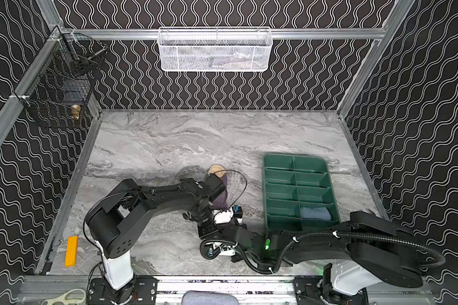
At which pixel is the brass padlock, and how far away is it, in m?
(76, 109), 0.834 m
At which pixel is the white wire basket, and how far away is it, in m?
(178, 48), 0.872 m
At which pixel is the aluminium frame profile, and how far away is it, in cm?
(52, 13), 87.7 cm
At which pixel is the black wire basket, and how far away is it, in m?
(58, 94), 0.948 m
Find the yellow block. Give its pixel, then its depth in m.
(70, 255), 0.821 m
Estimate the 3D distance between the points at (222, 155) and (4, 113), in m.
0.730
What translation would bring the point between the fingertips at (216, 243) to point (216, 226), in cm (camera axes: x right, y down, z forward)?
-0.1, -8.1, -6.8
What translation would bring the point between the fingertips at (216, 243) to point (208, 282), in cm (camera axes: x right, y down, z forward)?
-2.4, 9.2, -6.1
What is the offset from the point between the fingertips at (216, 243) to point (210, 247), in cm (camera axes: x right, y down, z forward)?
-2.1, -3.6, -11.5
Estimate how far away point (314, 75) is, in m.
1.118
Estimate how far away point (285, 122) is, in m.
1.189
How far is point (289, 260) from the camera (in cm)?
58.3
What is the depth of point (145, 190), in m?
0.535
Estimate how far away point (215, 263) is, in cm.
81.5
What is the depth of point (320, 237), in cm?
52.7
